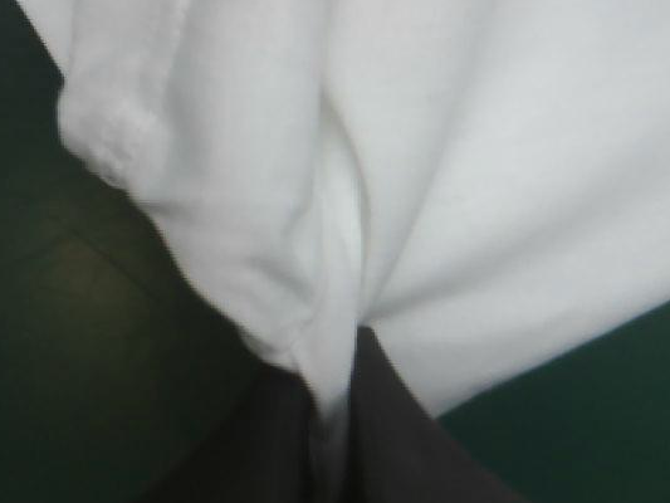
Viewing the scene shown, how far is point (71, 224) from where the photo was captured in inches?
5.87

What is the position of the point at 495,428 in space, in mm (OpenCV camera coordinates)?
(42, 46, 166)

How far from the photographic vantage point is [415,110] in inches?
5.08

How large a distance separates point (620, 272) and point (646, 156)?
26 millimetres

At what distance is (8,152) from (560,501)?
0.539 feet

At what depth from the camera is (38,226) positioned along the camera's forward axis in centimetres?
14.9

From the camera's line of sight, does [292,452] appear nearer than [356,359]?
Yes

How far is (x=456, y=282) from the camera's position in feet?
0.440

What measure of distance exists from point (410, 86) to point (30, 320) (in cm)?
10.8

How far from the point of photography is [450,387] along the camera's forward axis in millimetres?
139

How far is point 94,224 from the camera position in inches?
5.88

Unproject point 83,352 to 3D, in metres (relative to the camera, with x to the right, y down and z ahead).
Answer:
(-0.063, 0.025, 0.159)

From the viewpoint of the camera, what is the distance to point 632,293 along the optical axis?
0.141m

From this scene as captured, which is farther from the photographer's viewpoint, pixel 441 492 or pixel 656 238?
pixel 656 238

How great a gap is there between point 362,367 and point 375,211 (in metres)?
0.040

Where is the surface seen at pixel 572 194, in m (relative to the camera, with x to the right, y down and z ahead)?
(0.052, -0.013, 0.137)

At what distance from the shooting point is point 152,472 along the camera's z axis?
169mm

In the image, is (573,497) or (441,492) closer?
(441,492)

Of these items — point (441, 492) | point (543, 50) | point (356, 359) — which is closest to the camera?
point (441, 492)

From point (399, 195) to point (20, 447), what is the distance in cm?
11.8

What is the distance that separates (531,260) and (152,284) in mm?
90

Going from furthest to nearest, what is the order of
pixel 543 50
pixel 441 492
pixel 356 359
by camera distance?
pixel 543 50
pixel 356 359
pixel 441 492

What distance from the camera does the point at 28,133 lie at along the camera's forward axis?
0.467 feet
